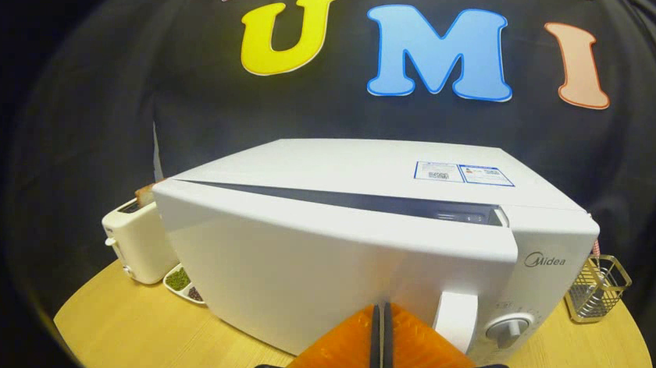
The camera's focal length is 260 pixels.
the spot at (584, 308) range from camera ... 182 mm.
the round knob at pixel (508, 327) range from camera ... 122 mm.
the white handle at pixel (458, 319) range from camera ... 96 mm.
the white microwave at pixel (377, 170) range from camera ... 207 mm.
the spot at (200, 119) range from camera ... 782 mm.
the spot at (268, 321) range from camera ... 216 mm.
